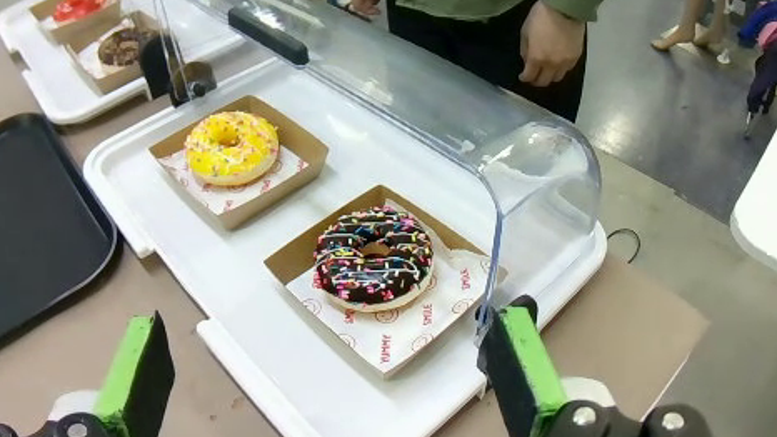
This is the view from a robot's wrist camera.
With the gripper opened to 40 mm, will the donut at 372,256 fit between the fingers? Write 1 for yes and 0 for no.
0
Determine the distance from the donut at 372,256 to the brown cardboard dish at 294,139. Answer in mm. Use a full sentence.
The segment joining the donut at 372,256 and the brown cardboard dish at 294,139 has a length of 188 mm.
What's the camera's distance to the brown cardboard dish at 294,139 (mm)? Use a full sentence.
From the lens, the brown cardboard dish at 294,139 is about 603 mm away.
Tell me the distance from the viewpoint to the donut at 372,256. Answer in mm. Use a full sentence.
The donut at 372,256 sits 455 mm from the camera.
